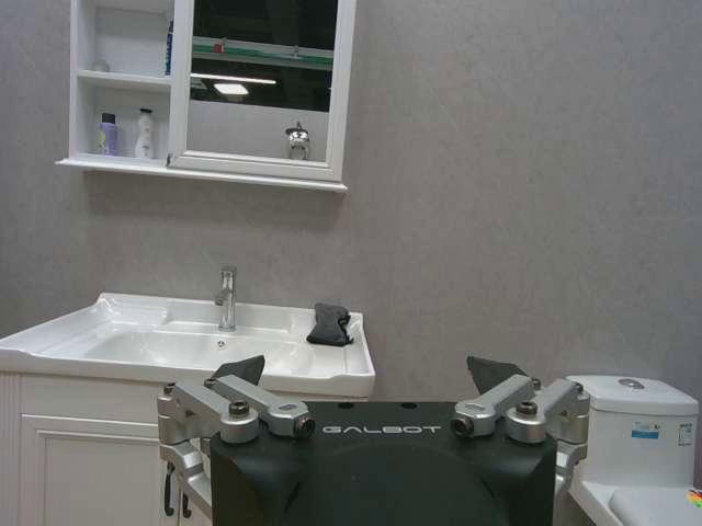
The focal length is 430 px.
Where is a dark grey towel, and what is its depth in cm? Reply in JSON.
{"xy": [332, 318], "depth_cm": 123.4}
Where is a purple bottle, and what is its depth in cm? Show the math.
Pixel: (108, 128)
Endpoints: (108, 113), (108, 155)
Size in the image = 155 - 113 = 42 px
Physical size: about 11.7 cm
Distance = focal length * physical size / size in the image = 430 * 11.7 / 42 = 119.8 cm
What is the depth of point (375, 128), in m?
1.26
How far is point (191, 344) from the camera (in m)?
1.19
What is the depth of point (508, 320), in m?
1.34
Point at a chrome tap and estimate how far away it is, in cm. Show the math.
Pixel: (225, 298)
Endpoints: (224, 330), (225, 266)
Size in the image = sqrt((225 - 224)^2 + (330 - 266)^2) = 64 px
Physical size: about 19.1 cm
Distance = focal length * physical size / size in the image = 430 * 19.1 / 64 = 128.3 cm
